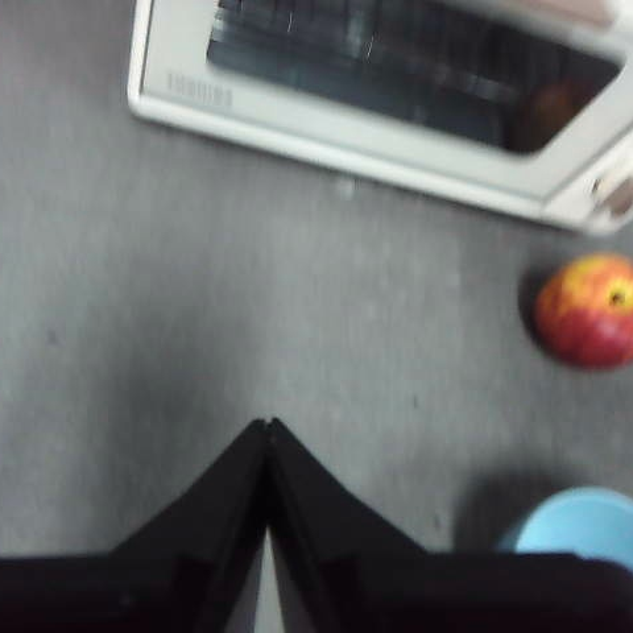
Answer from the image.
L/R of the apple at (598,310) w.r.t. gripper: right
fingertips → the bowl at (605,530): 28.6 centimeters
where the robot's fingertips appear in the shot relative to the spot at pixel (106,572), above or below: above
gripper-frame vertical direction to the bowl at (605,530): down
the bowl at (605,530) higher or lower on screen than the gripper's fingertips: lower
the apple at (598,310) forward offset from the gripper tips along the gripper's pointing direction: 25.7 centimeters
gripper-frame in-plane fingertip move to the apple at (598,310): right by 21.1 centimeters, down by 6.0 centimeters
